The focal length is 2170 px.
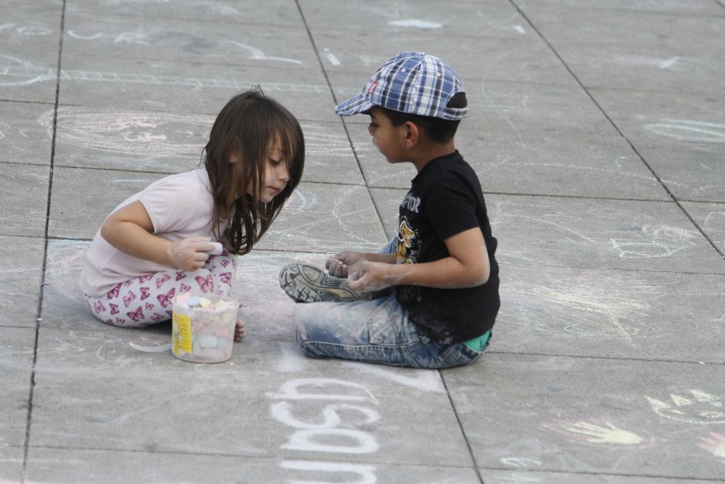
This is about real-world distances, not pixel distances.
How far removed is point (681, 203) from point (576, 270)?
6.82ft

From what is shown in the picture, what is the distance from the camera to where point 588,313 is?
8.91 meters

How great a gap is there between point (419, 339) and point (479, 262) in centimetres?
61

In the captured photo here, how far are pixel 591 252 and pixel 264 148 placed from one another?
3.24 meters

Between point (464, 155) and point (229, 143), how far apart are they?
17.1ft

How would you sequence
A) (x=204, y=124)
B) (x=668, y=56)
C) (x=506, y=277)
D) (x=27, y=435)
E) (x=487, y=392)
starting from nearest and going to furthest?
(x=27, y=435), (x=487, y=392), (x=506, y=277), (x=204, y=124), (x=668, y=56)

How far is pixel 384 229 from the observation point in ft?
33.8

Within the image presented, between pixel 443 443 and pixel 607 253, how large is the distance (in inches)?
147

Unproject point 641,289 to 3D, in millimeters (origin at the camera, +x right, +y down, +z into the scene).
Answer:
(1222, 209, 9477)

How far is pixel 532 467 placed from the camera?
6492mm

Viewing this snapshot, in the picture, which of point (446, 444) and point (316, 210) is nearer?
point (446, 444)

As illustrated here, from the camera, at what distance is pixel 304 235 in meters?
10.0

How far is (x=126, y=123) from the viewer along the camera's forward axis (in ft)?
40.6

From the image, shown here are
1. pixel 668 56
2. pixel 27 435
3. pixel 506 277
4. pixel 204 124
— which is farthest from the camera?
pixel 668 56

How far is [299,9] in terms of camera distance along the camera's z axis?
17906 mm

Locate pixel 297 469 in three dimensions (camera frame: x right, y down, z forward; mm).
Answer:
(-187, 653, 6234)

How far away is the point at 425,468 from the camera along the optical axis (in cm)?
637

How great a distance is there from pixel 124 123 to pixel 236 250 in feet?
15.2

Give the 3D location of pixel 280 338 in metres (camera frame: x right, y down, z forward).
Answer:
(-0.30, 0.36, 8.00)

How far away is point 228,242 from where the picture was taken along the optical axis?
25.7ft

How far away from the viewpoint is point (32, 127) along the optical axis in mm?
11914

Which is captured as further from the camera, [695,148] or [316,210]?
[695,148]

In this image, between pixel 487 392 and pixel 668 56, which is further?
pixel 668 56
